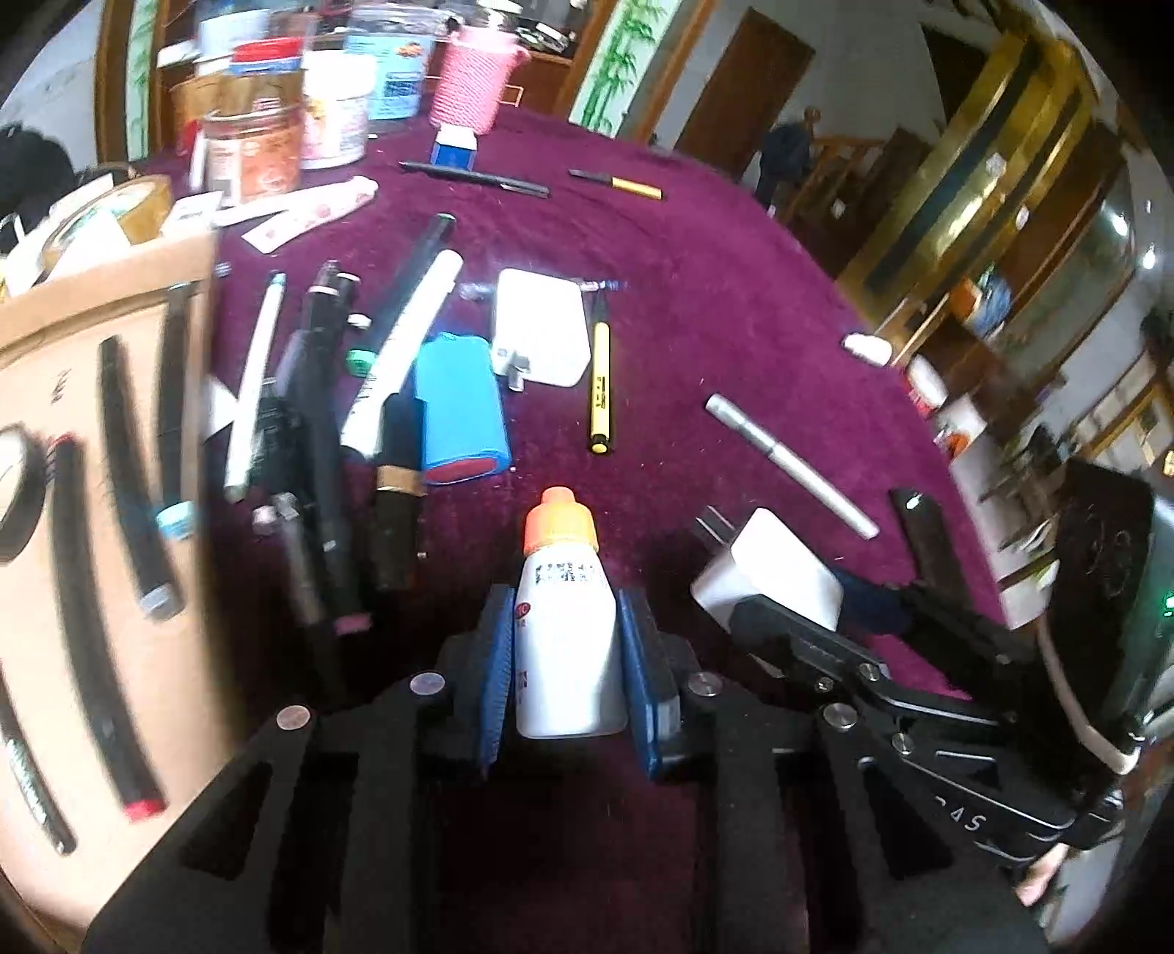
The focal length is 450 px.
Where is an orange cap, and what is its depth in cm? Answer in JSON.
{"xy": [560, 518], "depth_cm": 12.7}
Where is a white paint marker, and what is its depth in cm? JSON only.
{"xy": [389, 372], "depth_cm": 17.9}
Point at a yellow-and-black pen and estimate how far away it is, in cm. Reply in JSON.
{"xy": [593, 177], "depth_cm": 41.9}
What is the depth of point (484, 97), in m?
0.369
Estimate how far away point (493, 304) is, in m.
0.222
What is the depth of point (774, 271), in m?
0.455
